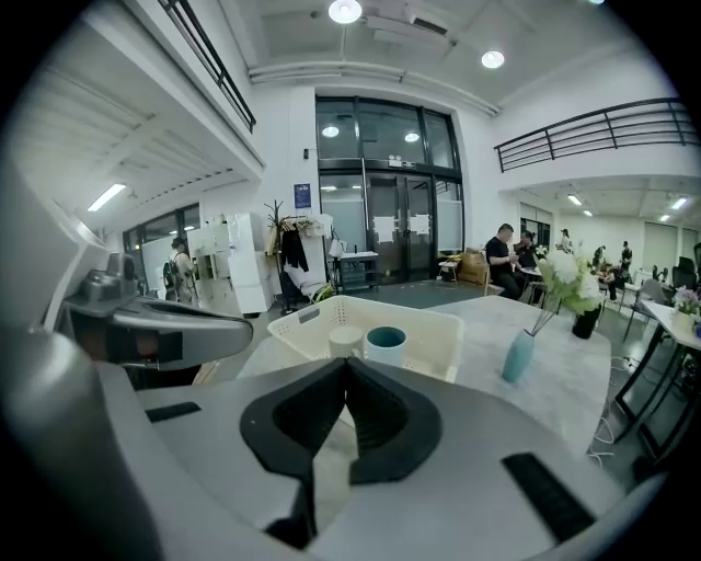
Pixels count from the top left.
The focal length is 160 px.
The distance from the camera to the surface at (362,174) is 3056 mm.
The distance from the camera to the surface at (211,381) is 1129 mm.
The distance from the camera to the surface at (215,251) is 2299 mm.
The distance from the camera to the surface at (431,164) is 3140 mm.
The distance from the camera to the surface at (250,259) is 2338 mm.
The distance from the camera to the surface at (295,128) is 2433 mm.
